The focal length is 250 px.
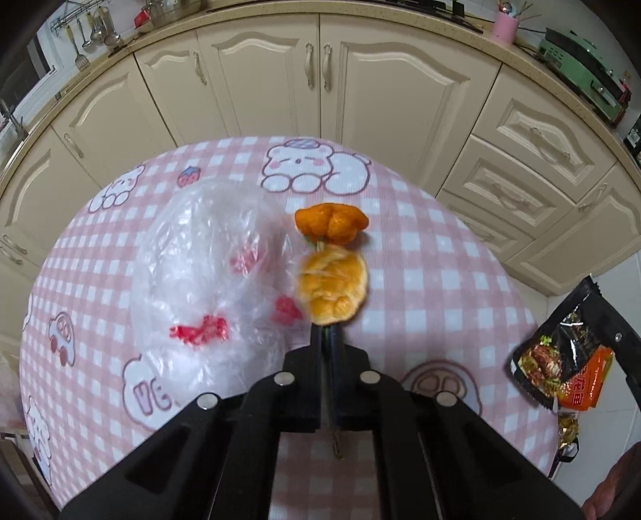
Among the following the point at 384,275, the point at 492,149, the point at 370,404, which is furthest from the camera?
the point at 492,149

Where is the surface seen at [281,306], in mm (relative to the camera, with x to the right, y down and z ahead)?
(-17, 16, 98)

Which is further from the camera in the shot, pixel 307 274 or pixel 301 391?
pixel 307 274

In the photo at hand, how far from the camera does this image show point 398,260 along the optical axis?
0.140m

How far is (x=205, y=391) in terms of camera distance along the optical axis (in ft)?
0.256

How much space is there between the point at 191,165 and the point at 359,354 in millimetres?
191

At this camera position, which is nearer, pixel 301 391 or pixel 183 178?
pixel 301 391

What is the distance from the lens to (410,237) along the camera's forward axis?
144mm

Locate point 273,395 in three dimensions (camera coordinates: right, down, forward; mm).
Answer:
(-15, 39, 67)

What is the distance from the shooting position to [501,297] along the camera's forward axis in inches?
5.10

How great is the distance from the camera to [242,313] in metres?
0.091

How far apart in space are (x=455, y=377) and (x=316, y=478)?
0.094 m

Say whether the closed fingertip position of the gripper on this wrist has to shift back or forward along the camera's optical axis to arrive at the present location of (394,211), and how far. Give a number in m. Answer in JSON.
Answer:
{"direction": "forward", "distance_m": 0.020}

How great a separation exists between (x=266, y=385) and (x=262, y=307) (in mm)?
33

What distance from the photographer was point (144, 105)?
67.1 cm

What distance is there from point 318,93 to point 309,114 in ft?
0.288

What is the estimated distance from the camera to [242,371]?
85 millimetres

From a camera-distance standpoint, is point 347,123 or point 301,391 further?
point 347,123

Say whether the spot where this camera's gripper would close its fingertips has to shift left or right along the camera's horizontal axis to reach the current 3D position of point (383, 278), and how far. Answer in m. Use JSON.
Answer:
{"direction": "right", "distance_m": 0.035}

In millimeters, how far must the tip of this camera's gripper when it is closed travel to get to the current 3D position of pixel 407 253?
68

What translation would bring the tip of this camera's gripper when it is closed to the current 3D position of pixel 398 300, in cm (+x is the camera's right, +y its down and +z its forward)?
(4.2, -1.7, 0.0)

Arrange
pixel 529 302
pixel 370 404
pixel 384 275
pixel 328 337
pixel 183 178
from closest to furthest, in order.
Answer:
pixel 370 404, pixel 328 337, pixel 384 275, pixel 183 178, pixel 529 302

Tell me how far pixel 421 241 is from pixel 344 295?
0.067 m

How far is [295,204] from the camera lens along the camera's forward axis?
0.507ft

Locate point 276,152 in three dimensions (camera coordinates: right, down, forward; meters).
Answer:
(-0.036, -0.090, 0.174)

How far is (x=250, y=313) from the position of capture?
92mm

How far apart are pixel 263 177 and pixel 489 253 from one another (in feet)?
0.561
